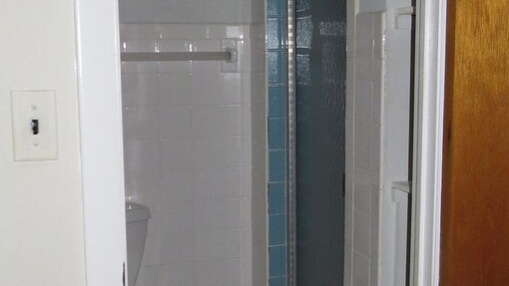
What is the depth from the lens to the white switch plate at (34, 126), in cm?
134.0
